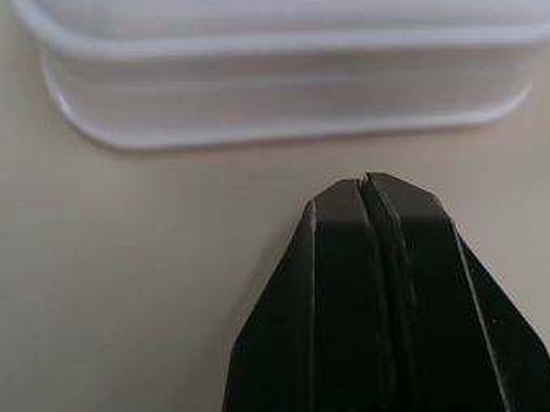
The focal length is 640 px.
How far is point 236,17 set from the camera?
0.08 metres

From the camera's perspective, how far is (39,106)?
0.355ft

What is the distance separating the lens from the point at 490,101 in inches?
4.12

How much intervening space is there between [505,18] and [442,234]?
37mm

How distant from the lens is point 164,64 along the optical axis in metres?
0.08

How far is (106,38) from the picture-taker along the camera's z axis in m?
0.08

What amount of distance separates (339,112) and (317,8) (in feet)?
0.07

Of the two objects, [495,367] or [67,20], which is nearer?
[495,367]

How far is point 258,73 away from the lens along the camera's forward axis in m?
0.09

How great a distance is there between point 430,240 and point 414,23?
33 millimetres

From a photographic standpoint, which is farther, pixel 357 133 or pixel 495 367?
pixel 357 133

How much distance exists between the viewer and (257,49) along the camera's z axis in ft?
0.27

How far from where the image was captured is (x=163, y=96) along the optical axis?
9.2 centimetres

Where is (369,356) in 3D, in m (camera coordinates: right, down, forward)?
(0.009, 0.014, 0.060)

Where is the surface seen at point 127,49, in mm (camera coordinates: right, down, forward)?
(-19, -20, 82)

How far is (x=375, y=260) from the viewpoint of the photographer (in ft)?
0.22

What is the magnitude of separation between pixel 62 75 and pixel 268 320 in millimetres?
50

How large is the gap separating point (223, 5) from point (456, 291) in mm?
47

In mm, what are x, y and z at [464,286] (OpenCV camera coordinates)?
(19, 8, 65)

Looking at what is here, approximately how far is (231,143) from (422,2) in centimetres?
3.8
